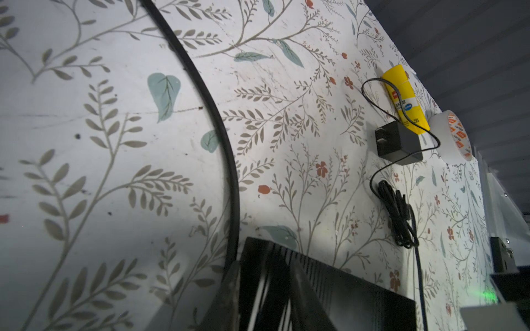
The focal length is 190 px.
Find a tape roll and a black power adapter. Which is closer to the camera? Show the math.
Tape roll: at (446, 124), depth: about 30.8 cm
Black power adapter: at (398, 141), depth: about 20.6 cm
Depths: 20.6 < 30.8
Closer: black power adapter
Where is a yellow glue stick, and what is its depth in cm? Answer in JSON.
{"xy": [396, 75], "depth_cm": 26.2}
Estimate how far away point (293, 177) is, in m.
0.151
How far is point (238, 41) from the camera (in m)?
0.158
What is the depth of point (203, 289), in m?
0.101
